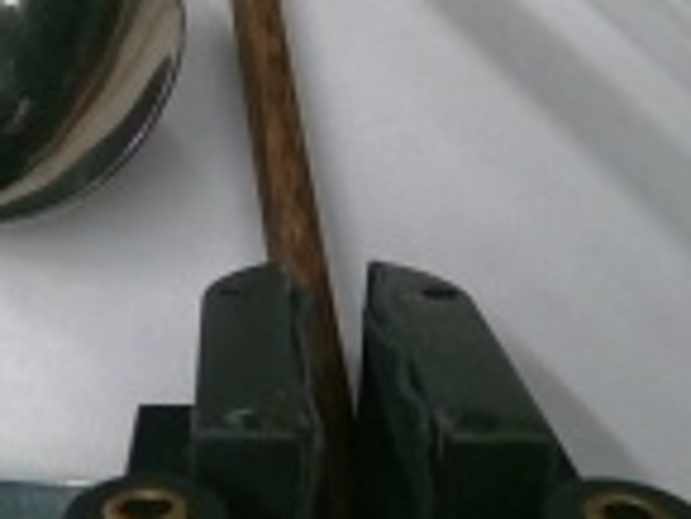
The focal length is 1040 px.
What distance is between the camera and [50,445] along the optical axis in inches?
4.32

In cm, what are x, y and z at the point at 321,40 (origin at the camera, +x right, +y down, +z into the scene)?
(-0.3, -2.8, 13.2)

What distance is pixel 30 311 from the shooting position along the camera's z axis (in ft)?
0.38

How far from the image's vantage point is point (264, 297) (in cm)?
9.0

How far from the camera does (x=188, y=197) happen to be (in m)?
0.12

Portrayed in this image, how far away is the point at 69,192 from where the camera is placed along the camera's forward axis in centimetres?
10.6

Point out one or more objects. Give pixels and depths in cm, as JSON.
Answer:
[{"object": "thin brown chopstick", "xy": [264, 59], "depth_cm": 12.8}, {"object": "steel spoon", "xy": [11, 97], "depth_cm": 10.8}]

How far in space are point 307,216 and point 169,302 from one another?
0.061 ft

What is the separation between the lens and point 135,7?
109mm

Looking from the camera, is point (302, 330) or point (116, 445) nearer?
point (302, 330)

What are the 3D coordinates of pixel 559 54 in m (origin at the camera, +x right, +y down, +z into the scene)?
(0.026, -0.025, 0.133)

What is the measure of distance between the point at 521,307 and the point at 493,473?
5.0cm

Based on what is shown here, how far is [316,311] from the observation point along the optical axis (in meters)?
0.10

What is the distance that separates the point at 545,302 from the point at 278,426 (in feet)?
0.18

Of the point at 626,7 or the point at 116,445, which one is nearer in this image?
the point at 116,445

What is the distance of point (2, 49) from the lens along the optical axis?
0.11 meters

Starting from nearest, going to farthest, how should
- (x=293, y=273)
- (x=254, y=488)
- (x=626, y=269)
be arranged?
(x=254, y=488), (x=293, y=273), (x=626, y=269)

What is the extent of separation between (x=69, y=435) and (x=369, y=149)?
4.9cm
